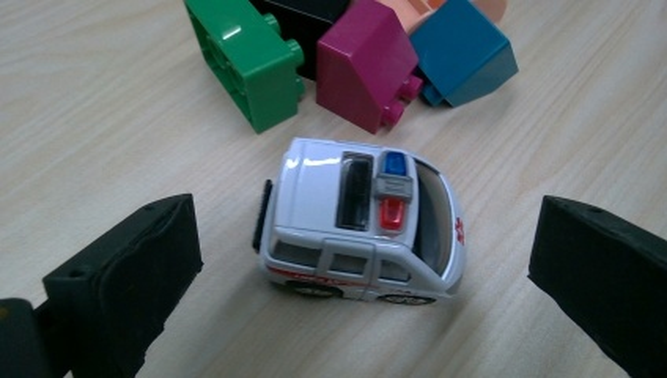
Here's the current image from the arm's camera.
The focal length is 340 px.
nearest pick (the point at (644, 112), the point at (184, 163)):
the point at (184, 163)
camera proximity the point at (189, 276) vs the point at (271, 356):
the point at (189, 276)
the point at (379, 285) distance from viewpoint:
99 millimeters
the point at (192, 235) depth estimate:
81 millimeters
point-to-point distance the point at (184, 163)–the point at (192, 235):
57 millimeters
